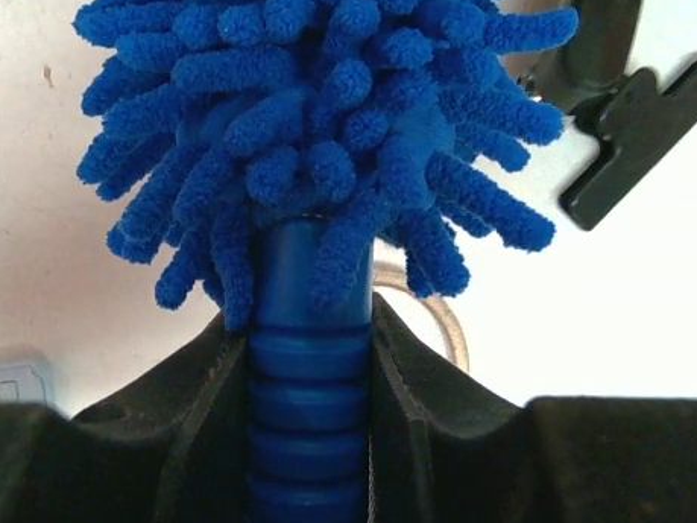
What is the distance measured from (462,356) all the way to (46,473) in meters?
0.256

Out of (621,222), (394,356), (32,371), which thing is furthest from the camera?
(621,222)

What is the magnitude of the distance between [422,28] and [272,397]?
72 mm

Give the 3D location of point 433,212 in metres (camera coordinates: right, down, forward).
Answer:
(0.016, -0.009, 0.112)

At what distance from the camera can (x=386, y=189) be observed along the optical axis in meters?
0.103

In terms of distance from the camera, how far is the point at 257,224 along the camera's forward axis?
4.45 inches

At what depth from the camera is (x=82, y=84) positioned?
278 millimetres

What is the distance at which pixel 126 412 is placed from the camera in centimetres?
7.6

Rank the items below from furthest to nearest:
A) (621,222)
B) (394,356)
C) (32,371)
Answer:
(621,222) > (32,371) > (394,356)

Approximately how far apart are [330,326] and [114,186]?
0.176 feet

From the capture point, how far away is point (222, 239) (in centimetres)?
11.2

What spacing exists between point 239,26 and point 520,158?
6.4 centimetres

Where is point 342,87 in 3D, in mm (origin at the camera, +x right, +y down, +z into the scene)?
(-1, -29, 99)

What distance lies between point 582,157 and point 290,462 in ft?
0.762

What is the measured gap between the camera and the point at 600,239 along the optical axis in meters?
0.290

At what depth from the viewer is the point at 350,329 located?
11.5cm

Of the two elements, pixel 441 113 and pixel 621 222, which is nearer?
pixel 441 113

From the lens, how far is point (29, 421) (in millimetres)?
36

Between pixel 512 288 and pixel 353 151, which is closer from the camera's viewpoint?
pixel 353 151

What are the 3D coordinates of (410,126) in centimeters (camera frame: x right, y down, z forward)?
(1.1, -2.4, 10.7)

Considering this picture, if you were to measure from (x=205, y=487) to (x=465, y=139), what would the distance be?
8.1cm

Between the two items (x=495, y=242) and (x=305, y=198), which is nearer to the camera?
(x=305, y=198)

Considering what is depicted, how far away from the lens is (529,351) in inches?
11.43
